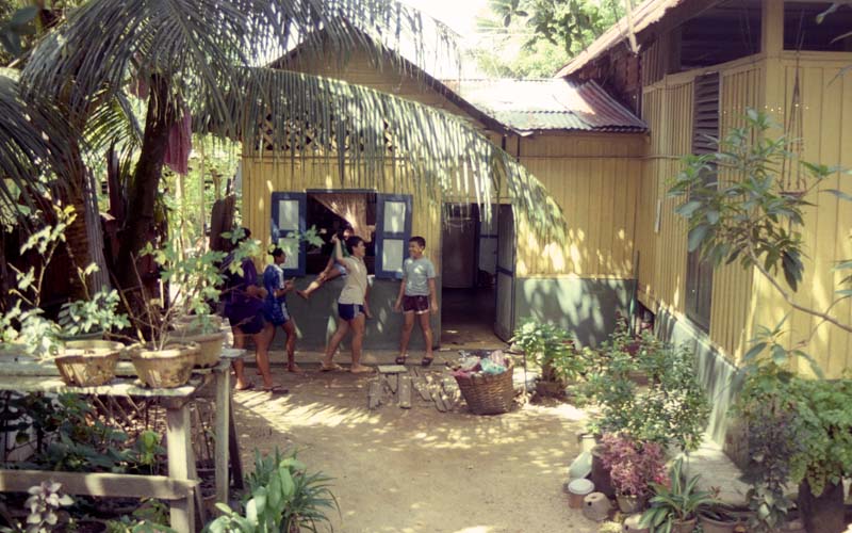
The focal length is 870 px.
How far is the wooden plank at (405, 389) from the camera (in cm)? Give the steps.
Edges: (404, 374), (404, 409)
Physical span ≈ 37.7 cm
Span in pixels = 409 - 374 = 35 px
Distance = focal length × physical span / span in pixels = 870 × 37.7 / 35 = 937.1 cm
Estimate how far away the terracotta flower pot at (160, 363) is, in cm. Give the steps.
Edges: (130, 355), (198, 351)
Physical span ≈ 38.5 cm
Span in pixels = √((198 - 130)² + (355 - 351)²) = 68 px
Distance = focal length × physical span / span in pixels = 870 × 38.5 / 68 = 492.6 cm
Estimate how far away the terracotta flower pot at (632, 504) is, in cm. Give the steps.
Edges: (616, 502), (645, 502)
Physical span ≈ 20.0 cm
Span in pixels = 645 - 616 = 29 px
Distance = focal length × physical span / span in pixels = 870 × 20.0 / 29 = 600.0 cm
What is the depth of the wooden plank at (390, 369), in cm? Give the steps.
Edges: (376, 370), (407, 369)
Physical span ≈ 37.7 cm
Span in pixels = √((407 - 376)² + (370 - 369)²) = 31 px
Distance = focal length × physical span / span in pixels = 870 × 37.7 / 31 = 1058.0 cm
